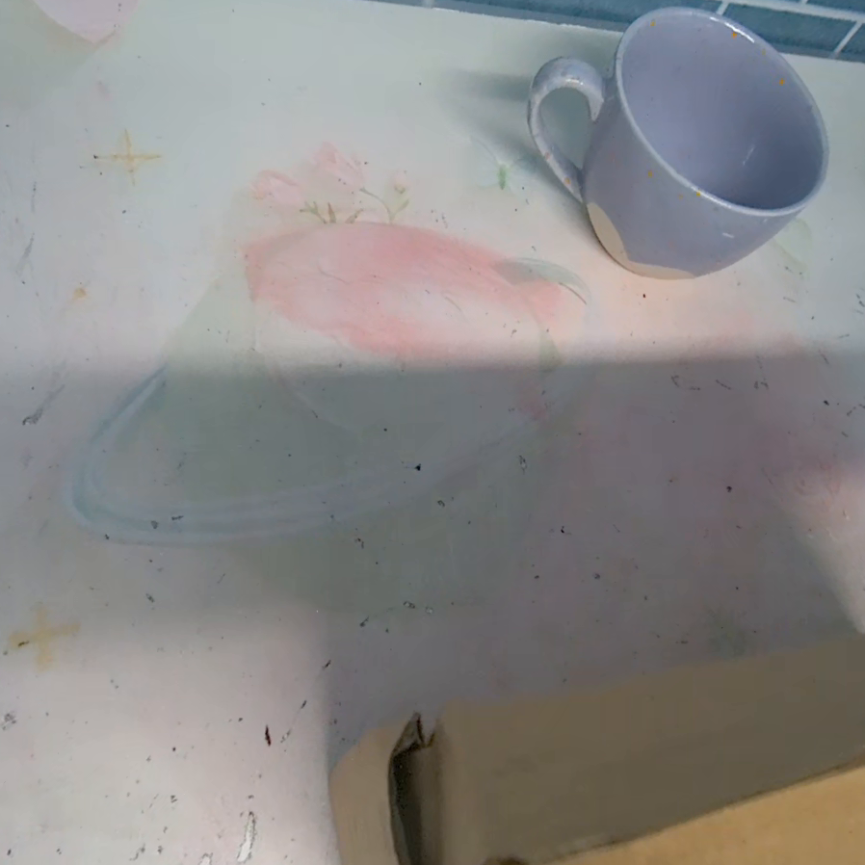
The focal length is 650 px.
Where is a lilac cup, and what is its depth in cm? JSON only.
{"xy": [702, 151], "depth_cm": 36.8}
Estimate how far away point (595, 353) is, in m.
0.349
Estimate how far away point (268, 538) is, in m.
0.277
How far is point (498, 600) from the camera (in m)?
0.295
